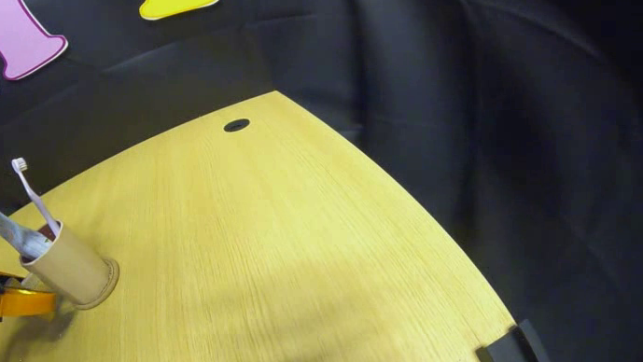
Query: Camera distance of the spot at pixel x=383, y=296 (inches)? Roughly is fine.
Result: 10
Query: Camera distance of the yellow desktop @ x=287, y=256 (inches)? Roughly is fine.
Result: 12
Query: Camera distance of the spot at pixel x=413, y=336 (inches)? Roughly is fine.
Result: 8
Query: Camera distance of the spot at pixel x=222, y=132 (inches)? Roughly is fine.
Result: 22
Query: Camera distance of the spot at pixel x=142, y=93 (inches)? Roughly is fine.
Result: 22
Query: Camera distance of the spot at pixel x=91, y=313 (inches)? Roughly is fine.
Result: 10
